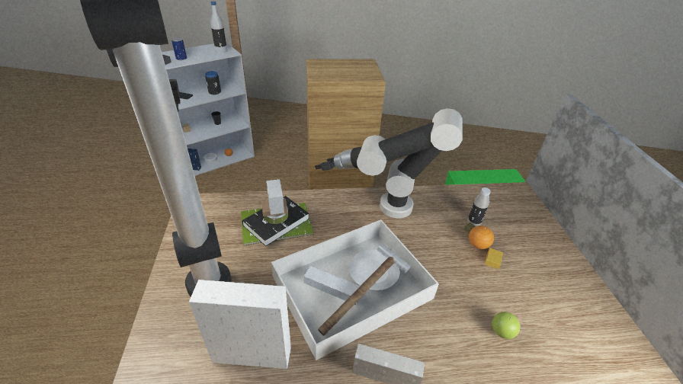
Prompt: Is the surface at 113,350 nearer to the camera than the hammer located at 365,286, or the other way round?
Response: The hammer located at 365,286

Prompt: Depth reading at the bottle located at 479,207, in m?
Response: 1.33 m

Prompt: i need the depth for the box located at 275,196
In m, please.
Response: 1.22 m

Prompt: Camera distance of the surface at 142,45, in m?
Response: 0.64 m

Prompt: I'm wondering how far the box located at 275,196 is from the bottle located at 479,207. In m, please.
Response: 0.71 m

